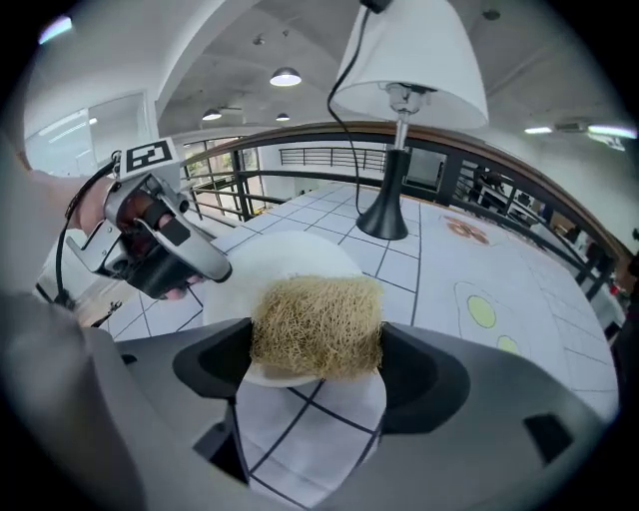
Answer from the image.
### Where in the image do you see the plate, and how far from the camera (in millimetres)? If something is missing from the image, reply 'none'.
285,262, 159 millimetres

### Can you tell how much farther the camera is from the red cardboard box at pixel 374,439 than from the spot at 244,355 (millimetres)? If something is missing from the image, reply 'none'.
none

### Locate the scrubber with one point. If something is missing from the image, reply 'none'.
318,326

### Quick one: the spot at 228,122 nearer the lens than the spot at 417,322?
no

